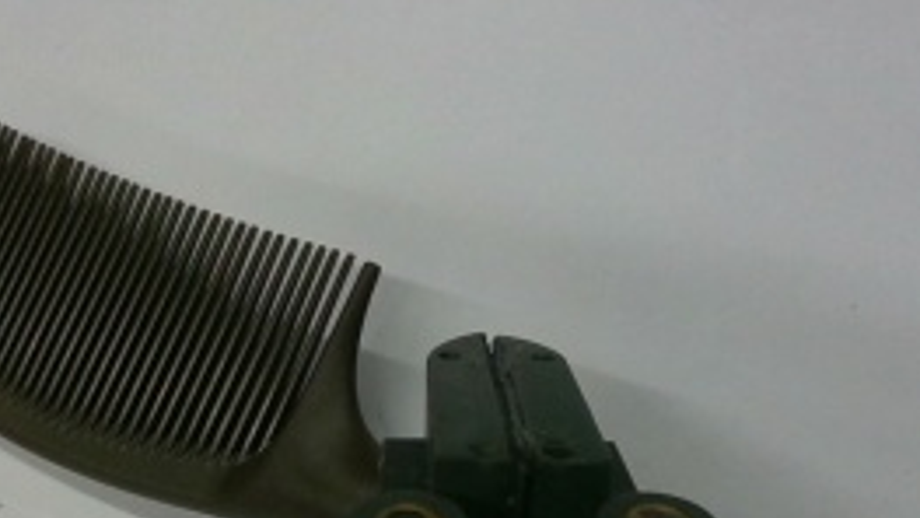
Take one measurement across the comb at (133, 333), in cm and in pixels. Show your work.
True span ≈ 5.1 cm
Edges: (79, 471), (184, 204)
Span in the image = √((184 − 79)² + (471 − 204)²) = 287 px
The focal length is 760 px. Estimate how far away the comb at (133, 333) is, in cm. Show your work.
Depth = focal length × true span / span in the image = 760 × 5.1 / 287 = 13.5 cm
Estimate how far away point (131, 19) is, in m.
0.183
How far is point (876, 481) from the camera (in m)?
0.119
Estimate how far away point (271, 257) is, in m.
0.127
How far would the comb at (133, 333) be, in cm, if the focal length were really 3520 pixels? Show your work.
Depth = focal length × true span / span in the image = 3520 × 5.1 / 287 = 62.6 cm
